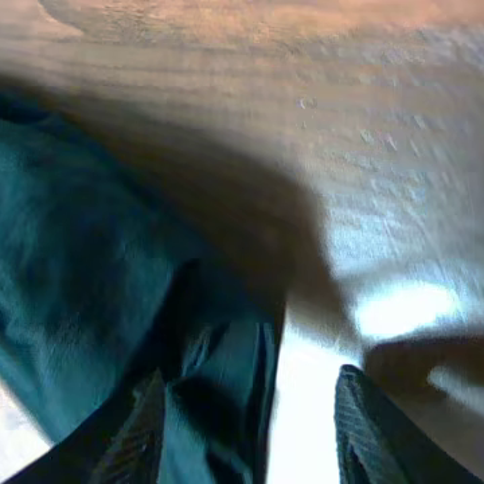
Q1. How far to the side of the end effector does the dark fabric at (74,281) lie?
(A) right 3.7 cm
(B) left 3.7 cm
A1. B

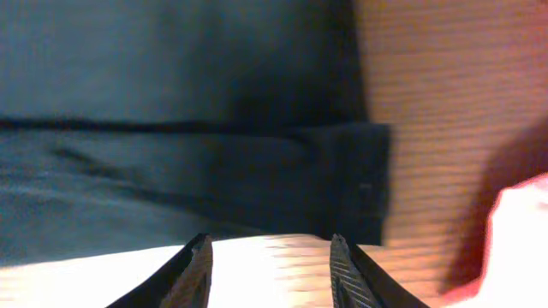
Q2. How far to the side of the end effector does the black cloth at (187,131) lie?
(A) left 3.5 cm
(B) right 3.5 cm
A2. A

